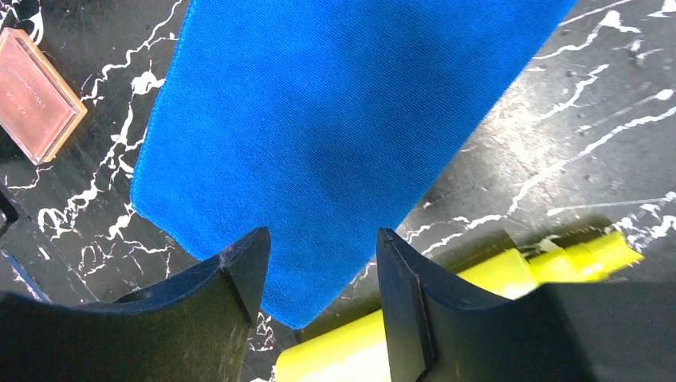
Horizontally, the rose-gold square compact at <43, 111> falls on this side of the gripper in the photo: left
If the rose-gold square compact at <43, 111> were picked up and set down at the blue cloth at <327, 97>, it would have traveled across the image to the right.
